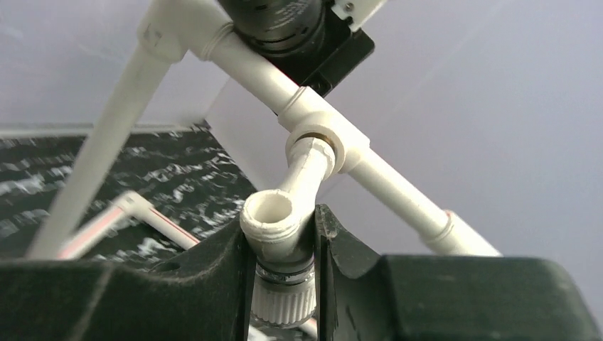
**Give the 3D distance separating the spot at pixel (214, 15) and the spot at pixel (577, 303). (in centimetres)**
~21.4 centimetres

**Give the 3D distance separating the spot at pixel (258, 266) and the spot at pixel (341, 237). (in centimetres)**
~4.4 centimetres

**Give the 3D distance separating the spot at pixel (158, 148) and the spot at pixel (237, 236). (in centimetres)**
~64.5 centimetres

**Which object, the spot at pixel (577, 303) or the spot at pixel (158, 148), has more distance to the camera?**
The spot at pixel (158, 148)

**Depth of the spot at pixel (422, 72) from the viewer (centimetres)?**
~62.7 centimetres

